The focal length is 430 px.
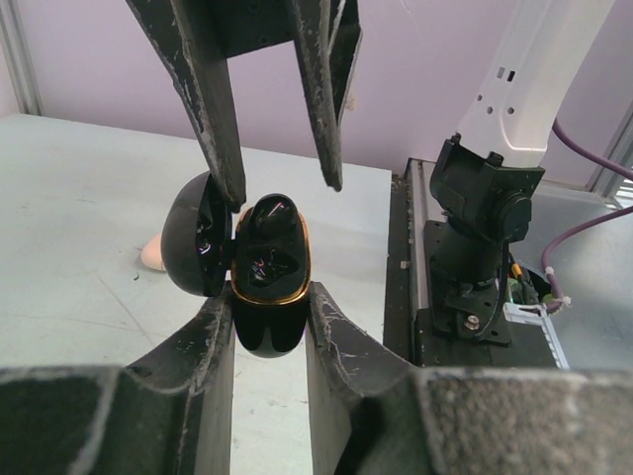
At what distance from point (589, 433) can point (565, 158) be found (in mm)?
788

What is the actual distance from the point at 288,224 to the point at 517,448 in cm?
10.4

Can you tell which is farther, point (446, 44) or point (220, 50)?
point (446, 44)

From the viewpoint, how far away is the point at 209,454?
0.07m

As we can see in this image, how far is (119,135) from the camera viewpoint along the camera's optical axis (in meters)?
0.71

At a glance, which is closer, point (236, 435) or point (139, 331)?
point (236, 435)

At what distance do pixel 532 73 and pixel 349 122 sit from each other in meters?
0.41

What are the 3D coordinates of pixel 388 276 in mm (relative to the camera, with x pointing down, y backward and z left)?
(44, -486, -79)

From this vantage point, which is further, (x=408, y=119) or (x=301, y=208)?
(x=408, y=119)

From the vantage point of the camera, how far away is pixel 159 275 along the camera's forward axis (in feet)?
1.40

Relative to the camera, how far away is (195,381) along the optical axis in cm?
6.6

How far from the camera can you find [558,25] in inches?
12.47

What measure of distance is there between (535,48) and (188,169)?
1.540 ft

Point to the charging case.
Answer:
(268, 335)

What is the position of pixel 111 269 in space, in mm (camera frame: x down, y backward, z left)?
(33, -426, 214)

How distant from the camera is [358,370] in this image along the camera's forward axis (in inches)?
2.98

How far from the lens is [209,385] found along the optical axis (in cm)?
6.8

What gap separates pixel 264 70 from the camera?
2.269ft
